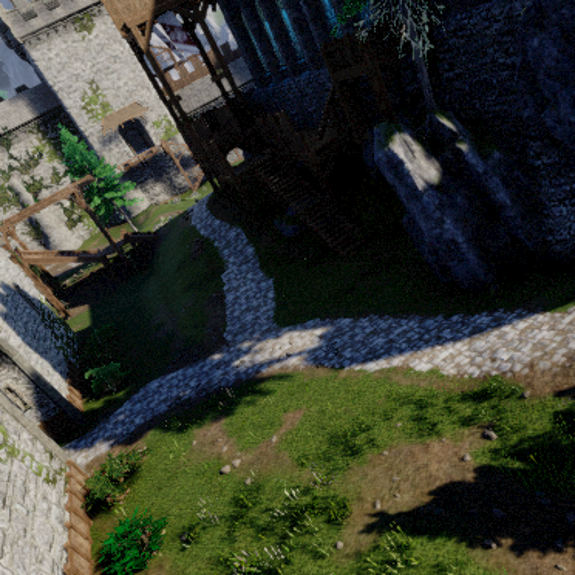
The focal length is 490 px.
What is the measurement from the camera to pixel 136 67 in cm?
6409

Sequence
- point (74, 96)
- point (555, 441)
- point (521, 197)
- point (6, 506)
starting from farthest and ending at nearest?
1. point (74, 96)
2. point (521, 197)
3. point (6, 506)
4. point (555, 441)

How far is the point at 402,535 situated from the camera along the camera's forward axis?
10.5 meters

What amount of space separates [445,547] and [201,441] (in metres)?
10.8

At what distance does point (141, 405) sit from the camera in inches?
910

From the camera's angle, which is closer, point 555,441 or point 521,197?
point 555,441

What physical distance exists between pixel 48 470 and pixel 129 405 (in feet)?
19.8

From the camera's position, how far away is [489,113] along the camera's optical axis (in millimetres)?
18425

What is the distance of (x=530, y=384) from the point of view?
40.7ft

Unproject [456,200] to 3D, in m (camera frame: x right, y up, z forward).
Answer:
(6.12, 3.03, 17.61)

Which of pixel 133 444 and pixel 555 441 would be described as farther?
pixel 133 444

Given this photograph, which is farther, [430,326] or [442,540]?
[430,326]

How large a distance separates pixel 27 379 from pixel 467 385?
19.3m

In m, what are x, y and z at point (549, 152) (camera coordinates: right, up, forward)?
(8.59, 4.34, 15.86)

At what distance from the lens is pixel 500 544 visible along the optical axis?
922 cm

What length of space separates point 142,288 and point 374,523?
30610 millimetres

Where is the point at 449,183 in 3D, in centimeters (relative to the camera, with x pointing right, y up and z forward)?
(585, 362, 1771)

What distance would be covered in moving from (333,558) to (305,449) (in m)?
4.40

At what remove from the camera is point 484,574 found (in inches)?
341

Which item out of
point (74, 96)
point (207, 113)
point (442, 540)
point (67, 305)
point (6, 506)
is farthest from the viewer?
point (74, 96)

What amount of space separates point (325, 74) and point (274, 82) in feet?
25.5

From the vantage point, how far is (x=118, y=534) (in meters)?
14.8

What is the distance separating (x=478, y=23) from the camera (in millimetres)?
17613
